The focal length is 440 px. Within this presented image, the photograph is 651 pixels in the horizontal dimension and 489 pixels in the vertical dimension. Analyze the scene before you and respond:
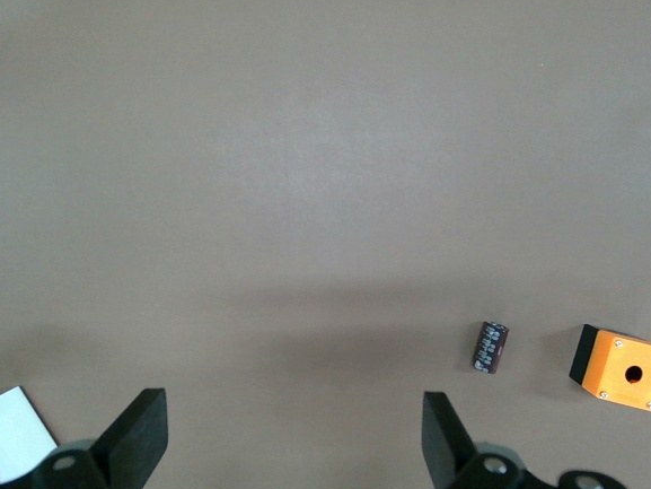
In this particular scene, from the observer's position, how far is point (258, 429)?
599mm

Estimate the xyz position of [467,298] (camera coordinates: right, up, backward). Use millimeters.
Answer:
(188, -72, -577)

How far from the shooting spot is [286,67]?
0.559 meters

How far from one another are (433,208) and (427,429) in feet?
1.482

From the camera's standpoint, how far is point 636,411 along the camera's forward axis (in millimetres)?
584

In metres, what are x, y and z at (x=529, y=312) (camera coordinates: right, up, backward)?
(0.271, -0.090, -0.577)

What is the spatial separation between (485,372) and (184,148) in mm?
488

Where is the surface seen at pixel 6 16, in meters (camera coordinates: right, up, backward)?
(-0.414, 0.296, -0.563)

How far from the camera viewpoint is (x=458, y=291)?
0.577 m

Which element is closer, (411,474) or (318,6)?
(318,6)

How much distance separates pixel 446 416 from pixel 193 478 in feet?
1.952

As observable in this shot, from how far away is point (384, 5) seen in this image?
550mm

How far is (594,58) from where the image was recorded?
1.799 feet

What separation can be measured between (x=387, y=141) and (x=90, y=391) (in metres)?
0.527

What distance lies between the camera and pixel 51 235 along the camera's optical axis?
58.5cm

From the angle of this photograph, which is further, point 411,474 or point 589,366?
point 411,474

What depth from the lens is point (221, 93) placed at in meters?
0.564

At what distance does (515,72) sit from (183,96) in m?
0.428

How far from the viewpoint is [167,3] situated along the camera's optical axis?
55.7 centimetres

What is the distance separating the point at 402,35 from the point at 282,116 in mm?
184
